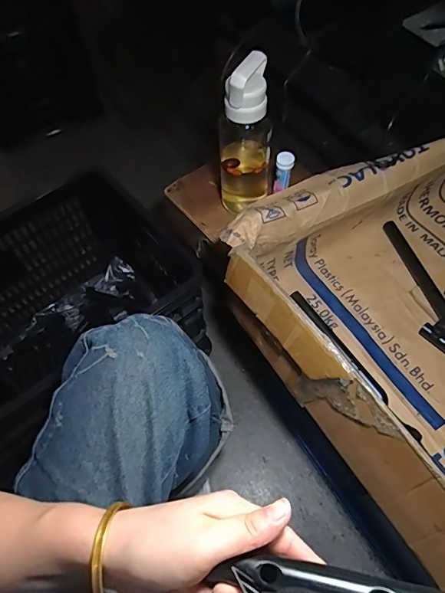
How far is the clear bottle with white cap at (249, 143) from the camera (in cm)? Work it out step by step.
Opposite edges: (246, 57), (245, 207)
True size: about 26.2 cm
Size in the image = sqrt((246 - 245)^2 + (207 - 57)^2) = 150 px
Focal length: about 430 px
Distance = focal length * true size / size in the image = 430 * 26.2 / 150 = 75.1 cm
